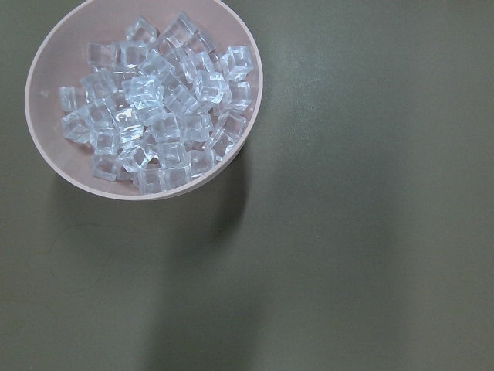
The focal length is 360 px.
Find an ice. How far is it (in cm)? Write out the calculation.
Location: (235, 61)
Edge pixels: (232, 46), (240, 80)
Span in pixels = sqrt((240 - 232)**2 + (80 - 46)**2) = 35 px
Actual span ~ 2.9 cm
Depth = focal length * actual span / span in pixels = 360 * 2.9 / 35 = 29.8 cm
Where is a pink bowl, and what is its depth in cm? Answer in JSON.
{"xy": [102, 21], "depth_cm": 33.7}
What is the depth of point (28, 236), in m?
0.369
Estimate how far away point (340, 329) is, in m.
0.336
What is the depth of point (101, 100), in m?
0.336
